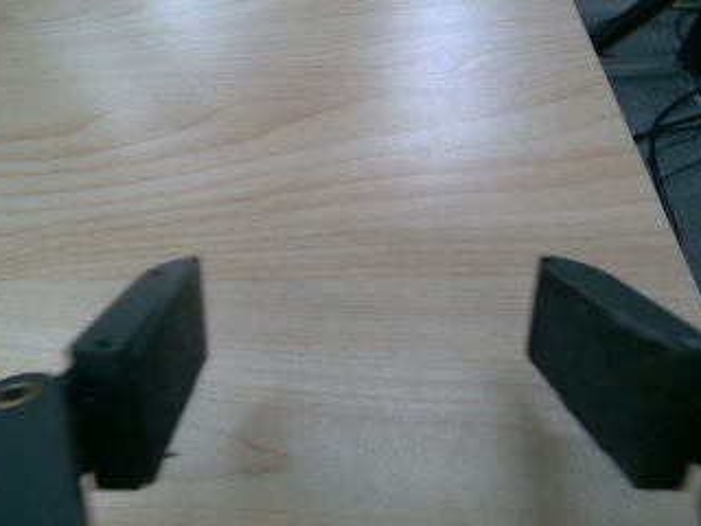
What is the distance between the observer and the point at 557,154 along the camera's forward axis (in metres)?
0.157

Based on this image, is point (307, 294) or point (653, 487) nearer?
point (653, 487)

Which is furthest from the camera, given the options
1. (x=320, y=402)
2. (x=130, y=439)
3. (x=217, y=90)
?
(x=217, y=90)

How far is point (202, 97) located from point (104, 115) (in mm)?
43

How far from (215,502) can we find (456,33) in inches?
7.77

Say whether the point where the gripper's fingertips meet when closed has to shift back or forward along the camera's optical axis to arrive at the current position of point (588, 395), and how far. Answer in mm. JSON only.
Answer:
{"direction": "back", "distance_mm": 33}

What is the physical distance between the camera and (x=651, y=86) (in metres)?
1.260

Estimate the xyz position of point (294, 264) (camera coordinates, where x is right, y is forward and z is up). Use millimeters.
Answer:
(-17, 140, 0)

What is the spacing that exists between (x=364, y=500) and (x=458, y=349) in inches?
1.66

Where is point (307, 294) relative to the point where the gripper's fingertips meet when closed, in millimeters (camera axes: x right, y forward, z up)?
(-16, 21, -3)

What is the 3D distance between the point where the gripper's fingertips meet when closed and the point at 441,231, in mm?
41

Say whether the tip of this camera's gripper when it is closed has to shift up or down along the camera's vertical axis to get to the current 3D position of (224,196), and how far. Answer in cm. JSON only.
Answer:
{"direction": "up", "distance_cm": 2.9}

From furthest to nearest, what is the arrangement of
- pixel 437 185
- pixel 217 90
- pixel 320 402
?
pixel 217 90, pixel 437 185, pixel 320 402

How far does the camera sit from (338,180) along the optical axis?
159 mm

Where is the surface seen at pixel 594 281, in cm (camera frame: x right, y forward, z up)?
(4.1, 8.2, -0.3)

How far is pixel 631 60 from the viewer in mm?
1274

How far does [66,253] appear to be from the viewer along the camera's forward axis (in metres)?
0.151

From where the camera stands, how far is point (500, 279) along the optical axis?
0.429ft

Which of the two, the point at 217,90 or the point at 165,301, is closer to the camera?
the point at 165,301

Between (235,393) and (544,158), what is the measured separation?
119 mm

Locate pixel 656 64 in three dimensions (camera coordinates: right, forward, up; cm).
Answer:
(78.5, 125.0, 51.0)

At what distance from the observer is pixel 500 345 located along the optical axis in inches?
4.71

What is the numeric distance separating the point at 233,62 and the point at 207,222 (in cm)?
9.6

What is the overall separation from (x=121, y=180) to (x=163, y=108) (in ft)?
0.139

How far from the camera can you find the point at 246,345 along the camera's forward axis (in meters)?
0.126

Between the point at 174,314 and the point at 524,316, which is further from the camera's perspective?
the point at 524,316

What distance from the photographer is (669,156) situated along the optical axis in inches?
44.36
